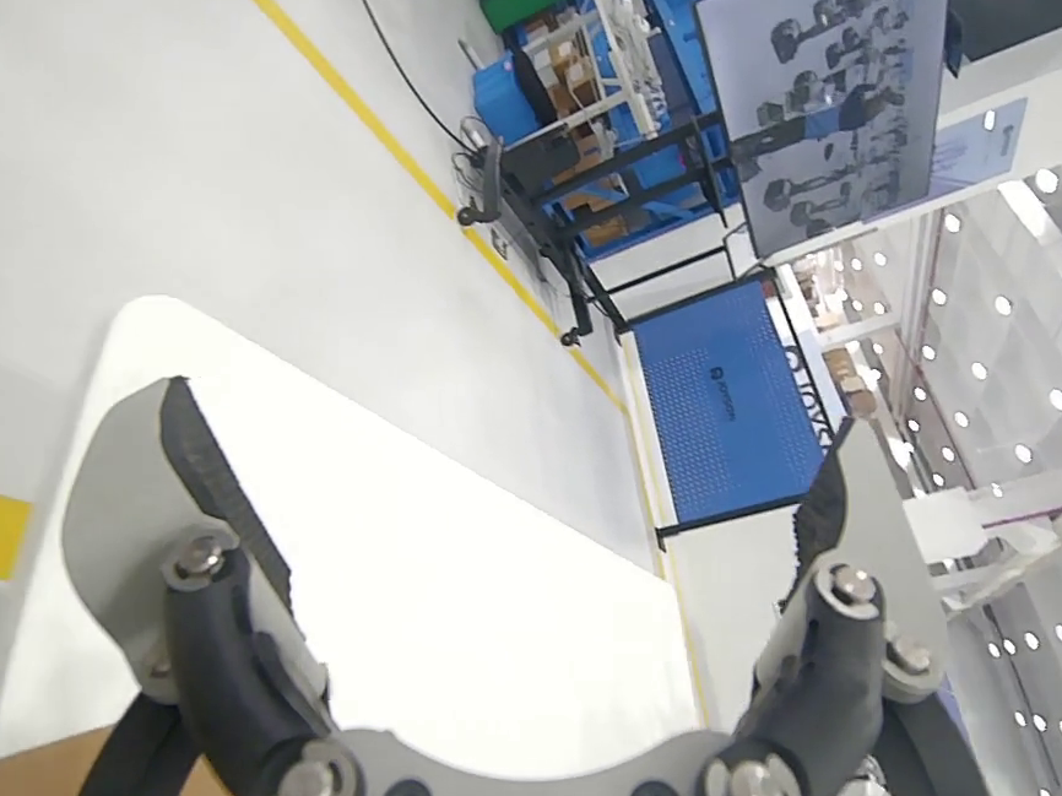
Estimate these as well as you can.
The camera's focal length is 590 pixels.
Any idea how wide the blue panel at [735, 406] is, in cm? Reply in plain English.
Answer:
The estimated width of the blue panel at [735, 406] is 90.1 cm.
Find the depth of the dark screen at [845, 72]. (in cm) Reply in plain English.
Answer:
In this image, the depth of the dark screen at [845, 72] is roughly 206.6 cm.
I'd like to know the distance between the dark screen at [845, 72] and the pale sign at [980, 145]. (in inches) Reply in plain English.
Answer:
The pale sign at [980, 145] lies at a distance from the dark screen at [845, 72] of about 61.3 in.
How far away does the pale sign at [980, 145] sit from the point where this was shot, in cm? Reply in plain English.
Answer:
In camera coordinates, the pale sign at [980, 145] has a depth of 300.0 cm.
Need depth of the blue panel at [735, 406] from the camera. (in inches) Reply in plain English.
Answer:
The camera sees the blue panel at [735, 406] at a depth of 147.9 in.
